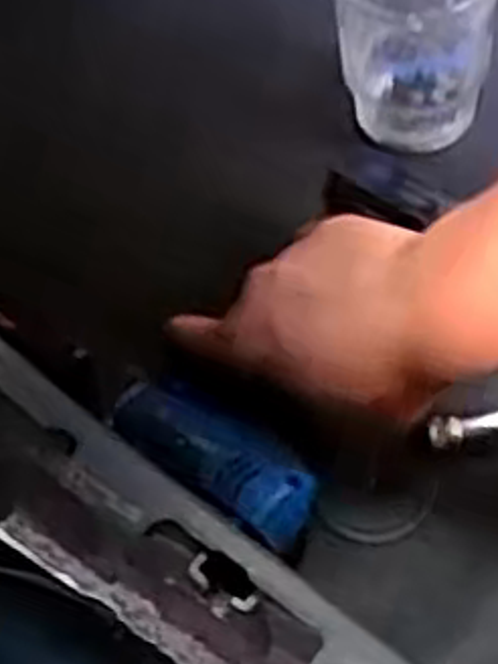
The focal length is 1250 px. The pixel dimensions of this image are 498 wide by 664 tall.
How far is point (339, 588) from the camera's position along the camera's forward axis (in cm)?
57.5

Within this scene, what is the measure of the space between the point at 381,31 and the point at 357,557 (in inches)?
11.43

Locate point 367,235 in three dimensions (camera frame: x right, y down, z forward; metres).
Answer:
(0.053, -0.042, 0.561)

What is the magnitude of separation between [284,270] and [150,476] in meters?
0.241

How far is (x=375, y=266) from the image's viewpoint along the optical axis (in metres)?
0.534

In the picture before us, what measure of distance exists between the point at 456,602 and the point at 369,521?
58 mm

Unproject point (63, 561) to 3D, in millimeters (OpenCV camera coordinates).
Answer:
(-59, 74, 398)

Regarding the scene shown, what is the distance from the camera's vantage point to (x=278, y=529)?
54.3 centimetres

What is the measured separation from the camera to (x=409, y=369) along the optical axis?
0.515m

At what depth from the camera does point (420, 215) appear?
0.604 meters

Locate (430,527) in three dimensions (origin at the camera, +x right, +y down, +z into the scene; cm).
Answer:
(8.5, 9.2, 57.6)

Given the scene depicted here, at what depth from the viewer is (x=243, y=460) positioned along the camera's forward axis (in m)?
0.556

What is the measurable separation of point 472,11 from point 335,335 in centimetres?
24.2

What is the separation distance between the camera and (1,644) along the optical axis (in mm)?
396

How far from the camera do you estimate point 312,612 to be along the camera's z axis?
306 millimetres

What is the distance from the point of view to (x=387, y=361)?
0.516 meters
